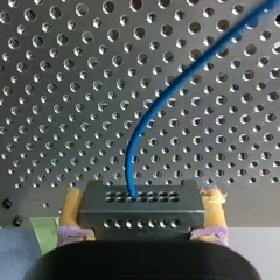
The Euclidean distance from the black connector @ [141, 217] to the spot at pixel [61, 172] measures 26 cm.
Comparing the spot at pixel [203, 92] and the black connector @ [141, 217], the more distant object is the spot at pixel [203, 92].
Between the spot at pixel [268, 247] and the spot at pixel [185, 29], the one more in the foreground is the spot at pixel [185, 29].
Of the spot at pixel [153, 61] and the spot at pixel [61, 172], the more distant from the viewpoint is the spot at pixel [61, 172].
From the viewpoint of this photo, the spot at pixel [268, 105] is 29 cm away.
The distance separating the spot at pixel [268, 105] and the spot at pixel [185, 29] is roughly 9 cm.
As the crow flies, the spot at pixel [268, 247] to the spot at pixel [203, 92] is 21 cm.
